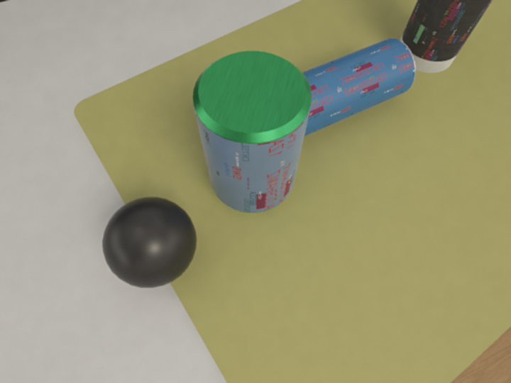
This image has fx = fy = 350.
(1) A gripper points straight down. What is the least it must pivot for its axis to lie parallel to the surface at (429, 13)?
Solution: about 0 degrees
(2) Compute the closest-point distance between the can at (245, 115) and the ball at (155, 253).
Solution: about 0.032 meters
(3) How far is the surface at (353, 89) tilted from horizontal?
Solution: about 43 degrees
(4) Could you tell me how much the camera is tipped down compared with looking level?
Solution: about 63 degrees
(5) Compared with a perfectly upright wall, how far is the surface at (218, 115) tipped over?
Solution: about 90 degrees
